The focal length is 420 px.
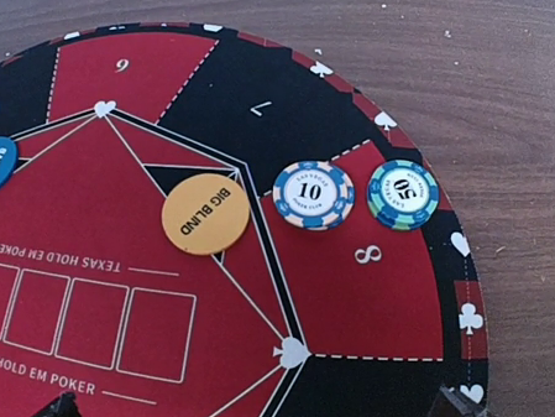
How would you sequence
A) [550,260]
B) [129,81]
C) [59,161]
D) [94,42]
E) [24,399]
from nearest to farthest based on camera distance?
[24,399], [550,260], [59,161], [129,81], [94,42]

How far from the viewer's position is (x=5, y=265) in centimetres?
21.6

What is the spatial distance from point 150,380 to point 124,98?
0.188m

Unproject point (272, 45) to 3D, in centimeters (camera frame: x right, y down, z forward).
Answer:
(-0.3, -11.9, 29.2)

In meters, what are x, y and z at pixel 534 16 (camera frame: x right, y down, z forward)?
(0.249, -0.180, 0.321)

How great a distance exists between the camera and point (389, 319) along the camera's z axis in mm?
200

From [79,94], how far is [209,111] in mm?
104

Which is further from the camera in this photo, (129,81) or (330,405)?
(129,81)

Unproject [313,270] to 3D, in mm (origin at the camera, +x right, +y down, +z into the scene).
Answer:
(18, 32, 214)

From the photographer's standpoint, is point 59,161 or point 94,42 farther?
point 94,42

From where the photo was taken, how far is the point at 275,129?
25.6cm

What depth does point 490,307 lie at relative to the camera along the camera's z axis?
0.203 meters

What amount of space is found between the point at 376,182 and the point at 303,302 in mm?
78

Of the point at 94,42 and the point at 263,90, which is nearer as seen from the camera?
the point at 263,90

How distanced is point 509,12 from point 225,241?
332 millimetres

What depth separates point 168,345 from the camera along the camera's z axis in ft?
0.644

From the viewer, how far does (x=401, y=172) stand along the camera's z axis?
0.231 meters

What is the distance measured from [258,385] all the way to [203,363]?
2.9cm

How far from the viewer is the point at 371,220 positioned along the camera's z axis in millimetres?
226

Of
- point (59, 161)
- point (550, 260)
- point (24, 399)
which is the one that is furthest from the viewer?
point (59, 161)

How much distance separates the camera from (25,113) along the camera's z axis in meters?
0.272

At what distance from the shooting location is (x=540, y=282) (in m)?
0.208

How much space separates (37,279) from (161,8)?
0.811ft
